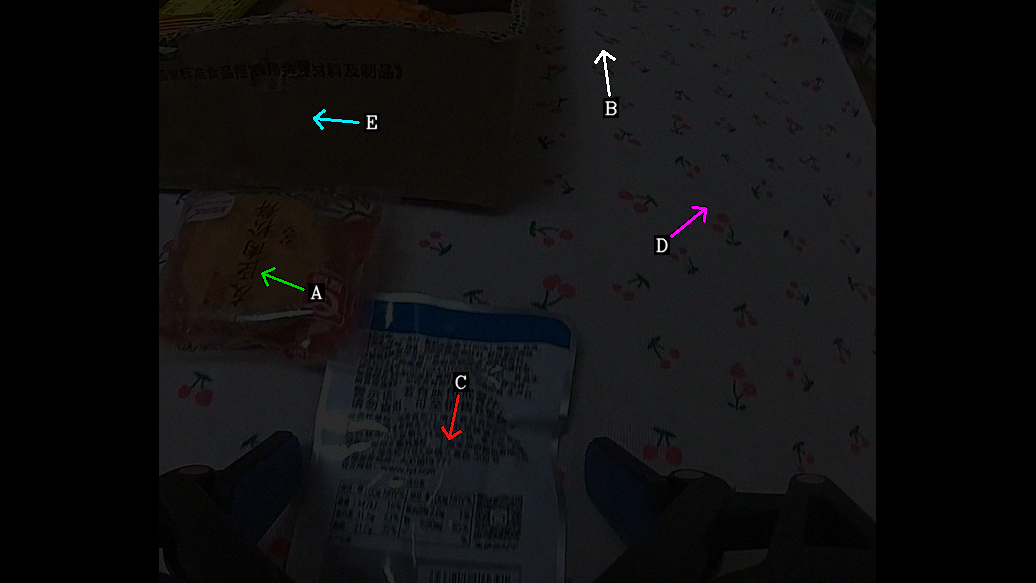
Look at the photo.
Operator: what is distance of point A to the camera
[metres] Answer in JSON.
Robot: {"value_m": 0.157}
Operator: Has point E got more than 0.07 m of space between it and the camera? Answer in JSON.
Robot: {"value": true}
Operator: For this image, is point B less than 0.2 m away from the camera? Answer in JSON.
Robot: {"value": false}
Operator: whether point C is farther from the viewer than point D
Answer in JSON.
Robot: {"value": false}
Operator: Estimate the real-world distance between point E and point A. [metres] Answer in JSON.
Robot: {"value_m": 0.059}
